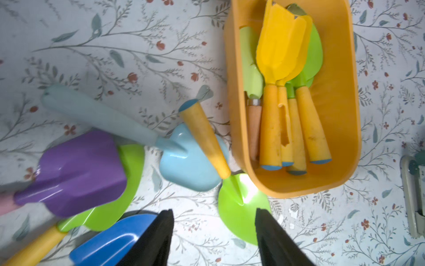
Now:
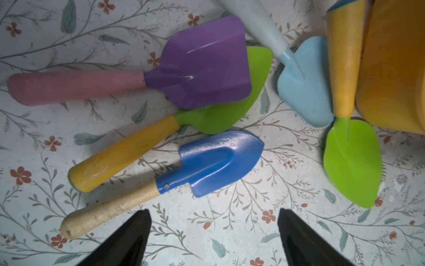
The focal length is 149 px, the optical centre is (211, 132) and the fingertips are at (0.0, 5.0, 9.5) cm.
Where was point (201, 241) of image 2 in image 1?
out of view
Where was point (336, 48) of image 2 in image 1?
[194, 134]
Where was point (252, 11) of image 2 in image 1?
[112, 120]
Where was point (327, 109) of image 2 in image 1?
[214, 171]
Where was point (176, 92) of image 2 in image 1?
[57, 201]
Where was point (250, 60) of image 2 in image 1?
[125, 156]
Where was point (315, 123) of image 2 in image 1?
[204, 188]
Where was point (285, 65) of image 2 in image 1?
[163, 149]
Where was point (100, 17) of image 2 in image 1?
out of view
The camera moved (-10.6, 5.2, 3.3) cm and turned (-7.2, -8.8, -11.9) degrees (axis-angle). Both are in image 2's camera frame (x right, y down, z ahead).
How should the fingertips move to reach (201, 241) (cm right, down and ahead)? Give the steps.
Same point in image 1: out of view, so can't triangulate
Depth ≈ 17.9 cm
Right of the camera ≈ -1.2 cm
Down from the camera ≈ 12.3 cm
From the fingertips = (right, down, depth) - fingertips = (-1.2, 12.3, 17.9) - (0.0, 5.0, 9.5) = (-1.2, 7.3, 8.4) cm
Would the fingertips close on that exact spot? no
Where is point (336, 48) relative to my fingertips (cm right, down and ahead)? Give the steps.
Same point in image 1: (194, 134)
Lens distortion: small
Corrected for the turn = (194, 134) rotated by (7.2, 8.8, 11.9) degrees = (219, 114)
Disparity in x = 219 - 336 = -117 px
Pixels from centre = 219 - 211 = 8 px
Depth = (focal length · move right - pixels from centre · move ahead) / disparity = (149 · (-10.6) - 8 · 3.3) / (-117) = (-1579.4 - 26.4) / (-117) = -1605.8 / (-117) = 13.7 cm
Right of the camera ≈ 11.5 cm
Down from the camera ≈ -7.2 cm
From the fingertips = (right, down, depth) - fingertips = (11.5, -7.2, 13.7) - (0.0, 5.0, 9.5) = (11.5, -12.2, 4.2) cm
Would the fingertips close on that exact spot? no
